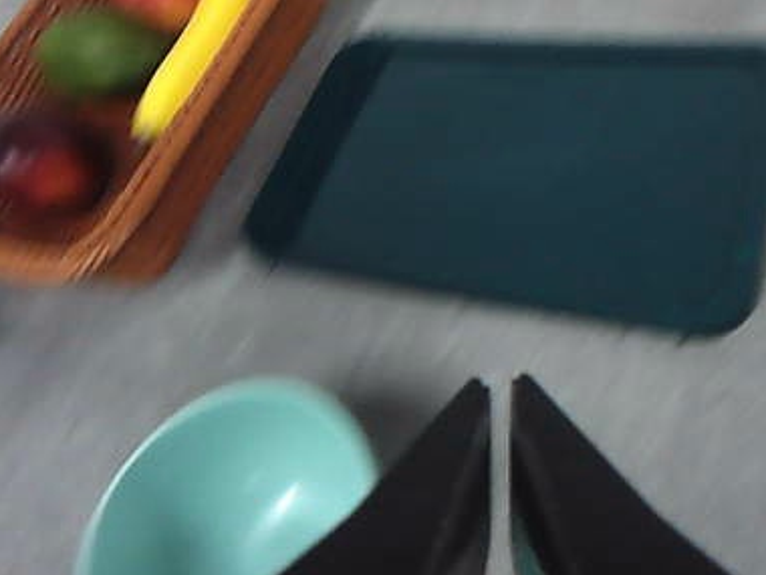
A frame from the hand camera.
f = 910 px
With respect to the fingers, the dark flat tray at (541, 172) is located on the right.
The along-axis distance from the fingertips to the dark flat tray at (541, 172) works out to 31 cm.
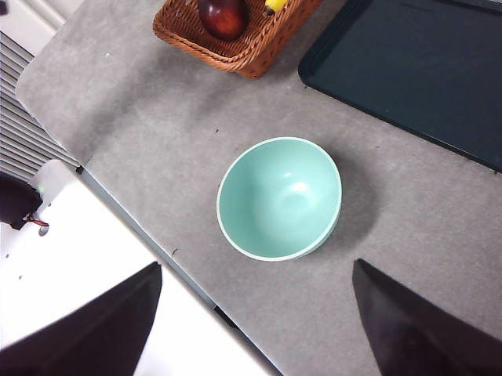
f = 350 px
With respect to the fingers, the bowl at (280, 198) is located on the right.
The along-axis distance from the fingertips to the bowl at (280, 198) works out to 24 cm.
